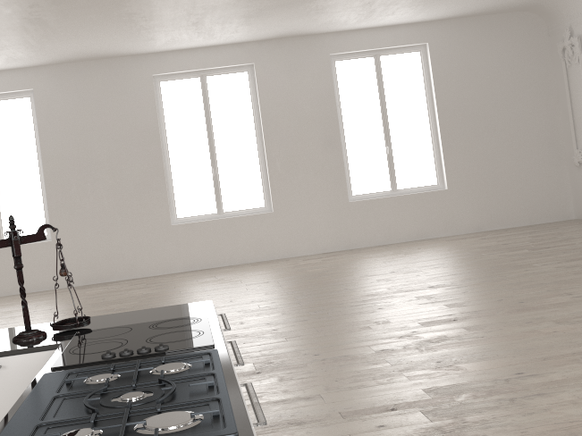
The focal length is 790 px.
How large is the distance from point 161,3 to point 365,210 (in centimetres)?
569

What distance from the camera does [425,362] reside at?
220 inches

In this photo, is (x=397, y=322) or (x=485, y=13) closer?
(x=397, y=322)

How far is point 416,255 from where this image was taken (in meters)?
12.0

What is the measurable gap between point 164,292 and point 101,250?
2.77 meters

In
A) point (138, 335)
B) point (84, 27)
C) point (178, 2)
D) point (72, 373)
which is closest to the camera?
point (72, 373)

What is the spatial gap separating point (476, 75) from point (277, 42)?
360 centimetres

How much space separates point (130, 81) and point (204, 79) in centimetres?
128

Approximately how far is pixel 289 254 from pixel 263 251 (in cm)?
46

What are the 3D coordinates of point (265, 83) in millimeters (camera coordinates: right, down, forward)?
(-438, -2353, 13707)

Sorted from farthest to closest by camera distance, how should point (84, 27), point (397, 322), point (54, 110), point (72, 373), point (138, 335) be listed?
point (54, 110) > point (84, 27) > point (397, 322) > point (138, 335) > point (72, 373)

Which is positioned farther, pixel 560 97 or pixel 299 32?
pixel 560 97

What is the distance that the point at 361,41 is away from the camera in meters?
13.9

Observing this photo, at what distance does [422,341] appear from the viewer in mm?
6217

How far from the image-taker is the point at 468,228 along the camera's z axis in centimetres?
1430

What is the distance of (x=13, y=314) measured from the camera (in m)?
10.6

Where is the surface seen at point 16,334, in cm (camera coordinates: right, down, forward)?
(-111, 47, 317)

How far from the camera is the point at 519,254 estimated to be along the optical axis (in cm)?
1066

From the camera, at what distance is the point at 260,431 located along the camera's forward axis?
447 cm

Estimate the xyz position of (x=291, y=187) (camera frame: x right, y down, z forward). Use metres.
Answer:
(-0.01, -0.54, 13.83)

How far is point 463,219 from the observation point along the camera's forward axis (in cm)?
1428

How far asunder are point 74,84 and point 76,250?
112 inches

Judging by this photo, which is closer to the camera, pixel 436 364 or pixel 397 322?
pixel 436 364
